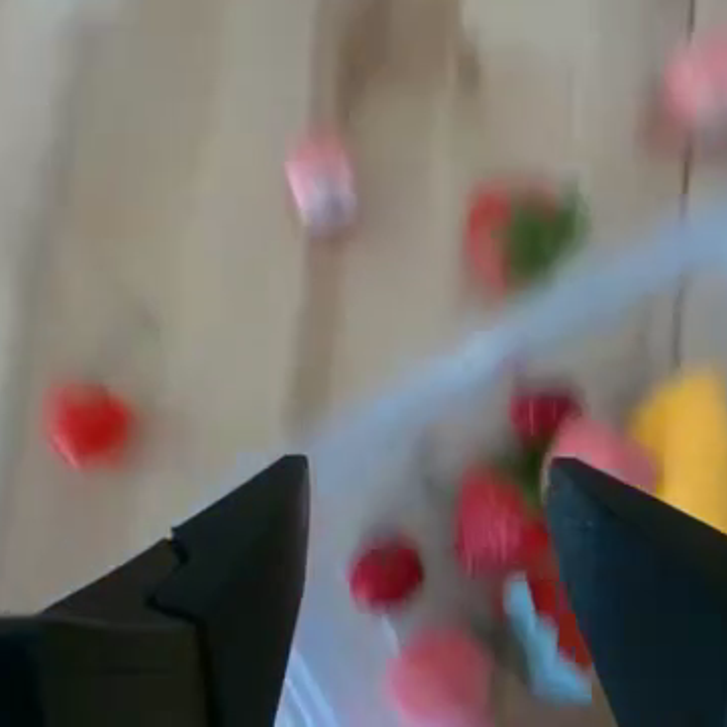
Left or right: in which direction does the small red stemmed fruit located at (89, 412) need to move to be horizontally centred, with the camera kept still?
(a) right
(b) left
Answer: (a)
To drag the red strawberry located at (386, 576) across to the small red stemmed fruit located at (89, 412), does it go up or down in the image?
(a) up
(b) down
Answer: (a)
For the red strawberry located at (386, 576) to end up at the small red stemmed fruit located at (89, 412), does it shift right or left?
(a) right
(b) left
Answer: (b)
